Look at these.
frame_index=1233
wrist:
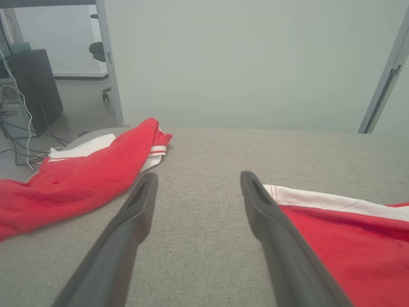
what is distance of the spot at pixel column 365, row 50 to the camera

71.1 centimetres

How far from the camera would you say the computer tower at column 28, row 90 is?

122.0 centimetres

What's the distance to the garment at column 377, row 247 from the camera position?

22.5 centimetres

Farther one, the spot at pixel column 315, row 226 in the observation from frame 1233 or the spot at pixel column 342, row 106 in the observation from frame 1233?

the spot at pixel column 342, row 106 in the observation from frame 1233

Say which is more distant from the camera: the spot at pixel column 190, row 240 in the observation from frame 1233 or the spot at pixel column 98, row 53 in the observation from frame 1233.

the spot at pixel column 98, row 53 in the observation from frame 1233

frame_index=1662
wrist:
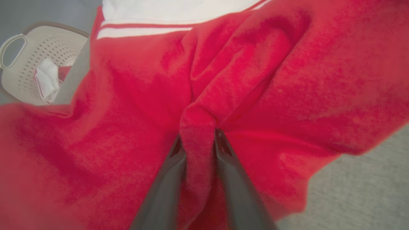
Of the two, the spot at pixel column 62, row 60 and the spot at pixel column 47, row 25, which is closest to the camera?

the spot at pixel column 47, row 25

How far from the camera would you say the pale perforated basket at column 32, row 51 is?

42.9 centimetres

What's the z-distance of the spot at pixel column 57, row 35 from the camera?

41.8 centimetres

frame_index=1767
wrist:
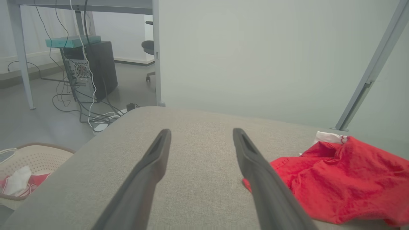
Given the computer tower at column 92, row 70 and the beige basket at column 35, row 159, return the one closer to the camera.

the beige basket

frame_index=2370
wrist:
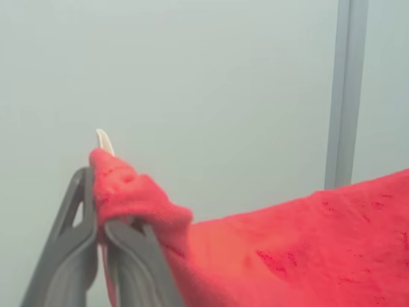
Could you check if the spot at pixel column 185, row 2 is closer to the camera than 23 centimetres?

no

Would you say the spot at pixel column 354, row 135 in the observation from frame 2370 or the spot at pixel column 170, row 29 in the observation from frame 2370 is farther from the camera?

the spot at pixel column 354, row 135 in the observation from frame 2370

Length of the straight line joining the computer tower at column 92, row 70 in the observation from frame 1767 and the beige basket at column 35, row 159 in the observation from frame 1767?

86.7 centimetres

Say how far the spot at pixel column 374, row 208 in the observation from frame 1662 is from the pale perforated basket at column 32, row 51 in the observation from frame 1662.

73.8 centimetres

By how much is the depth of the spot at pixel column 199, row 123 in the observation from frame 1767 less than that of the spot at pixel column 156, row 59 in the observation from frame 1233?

29.0 centimetres

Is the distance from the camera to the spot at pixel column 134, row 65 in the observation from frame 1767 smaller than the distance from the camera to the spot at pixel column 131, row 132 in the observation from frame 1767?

no

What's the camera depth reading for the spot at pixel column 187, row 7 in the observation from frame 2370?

55.6 centimetres

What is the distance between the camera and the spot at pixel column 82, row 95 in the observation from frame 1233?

217.4 centimetres

